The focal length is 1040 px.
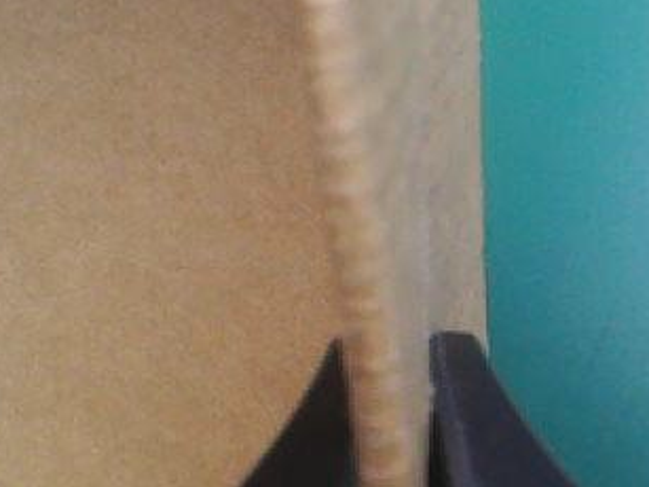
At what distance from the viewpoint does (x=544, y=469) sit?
0.091 m

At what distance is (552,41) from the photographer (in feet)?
1.434

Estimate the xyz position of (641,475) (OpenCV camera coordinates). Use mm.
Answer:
(111, 80, 369)

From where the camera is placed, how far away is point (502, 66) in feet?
1.454

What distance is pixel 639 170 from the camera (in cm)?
40.2

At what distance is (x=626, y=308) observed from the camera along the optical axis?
0.387 meters

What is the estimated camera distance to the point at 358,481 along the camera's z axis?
0.089 m

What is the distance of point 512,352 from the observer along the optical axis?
401 millimetres

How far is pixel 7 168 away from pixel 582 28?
0.975 ft

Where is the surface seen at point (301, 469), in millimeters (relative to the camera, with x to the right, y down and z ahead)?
(-2, 19, 91)

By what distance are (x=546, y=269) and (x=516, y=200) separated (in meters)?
0.033

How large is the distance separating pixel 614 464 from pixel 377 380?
30.5cm

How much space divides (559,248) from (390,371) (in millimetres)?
324

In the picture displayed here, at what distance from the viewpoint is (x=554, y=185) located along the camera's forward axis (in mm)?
416

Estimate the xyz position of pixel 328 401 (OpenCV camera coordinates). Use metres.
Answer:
(0.000, 0.015, 0.102)

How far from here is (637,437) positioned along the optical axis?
1.225 feet
